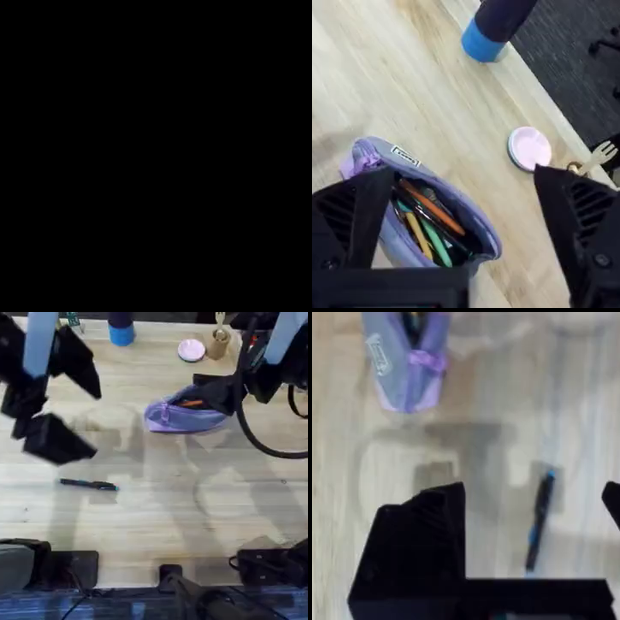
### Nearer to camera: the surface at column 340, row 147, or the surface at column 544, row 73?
The surface at column 340, row 147

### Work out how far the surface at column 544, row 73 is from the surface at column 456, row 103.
1.554 metres

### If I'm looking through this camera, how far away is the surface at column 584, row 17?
2.341 metres

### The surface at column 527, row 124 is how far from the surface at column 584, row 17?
2.170 metres

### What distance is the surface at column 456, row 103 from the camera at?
0.517 metres

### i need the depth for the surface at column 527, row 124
0.564 metres

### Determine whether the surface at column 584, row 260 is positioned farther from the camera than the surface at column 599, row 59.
No

